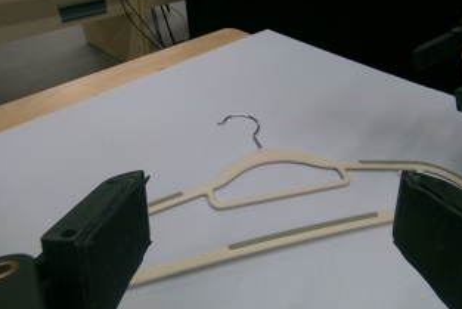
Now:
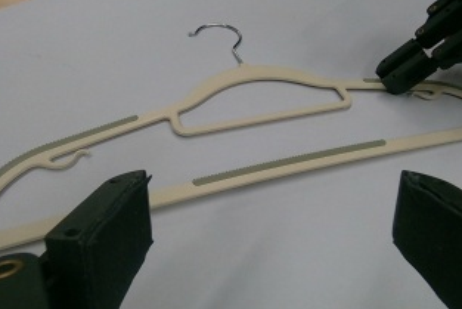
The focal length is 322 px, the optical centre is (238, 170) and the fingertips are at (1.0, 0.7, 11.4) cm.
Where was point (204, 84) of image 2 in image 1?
[232, 165]
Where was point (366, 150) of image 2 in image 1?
[363, 220]
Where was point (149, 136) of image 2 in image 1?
[192, 209]
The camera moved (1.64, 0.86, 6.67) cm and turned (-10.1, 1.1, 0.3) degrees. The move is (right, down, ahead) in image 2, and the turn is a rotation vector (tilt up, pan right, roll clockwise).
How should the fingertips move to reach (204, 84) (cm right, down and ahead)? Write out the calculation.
Same point in image 1: (232, 165)
Lens distortion: small, but there's too little parallax to triangulate reliably
Depth ~ 27.7 cm
Right of the camera = (x - centre x) * depth / focal length = (204 - 238) * 27.7 / 322 = -2.9 cm
Down from the camera = (y - centre y) * depth / focal length = (84 - 170) * 27.7 / 322 = -7.4 cm
From the fingertips = (right, down, depth) - fingertips = (-2.9, -7.4, 27.7) - (1.0, 0.7, 11.4) = (-3.9, -8.1, 16.3) cm
Is that point where the fingertips would close? no
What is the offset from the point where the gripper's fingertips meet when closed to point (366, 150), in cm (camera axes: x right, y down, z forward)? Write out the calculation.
Same point in image 1: (363, 220)
Lens distortion: small, but there's too little parallax to triangulate reliably
Depth ~ 24.2 cm
Right of the camera = (x - centre x) * depth / focal length = (366 - 238) * 24.2 / 322 = 9.6 cm
Down from the camera = (y - centre y) * depth / focal length = (150 - 170) * 24.2 / 322 = -1.5 cm
From the fingertips = (right, down, depth) - fingertips = (9.6, -1.5, 24.2) - (1.0, 0.7, 11.4) = (8.6, -2.2, 12.8) cm
Is that point where the fingertips would close? no
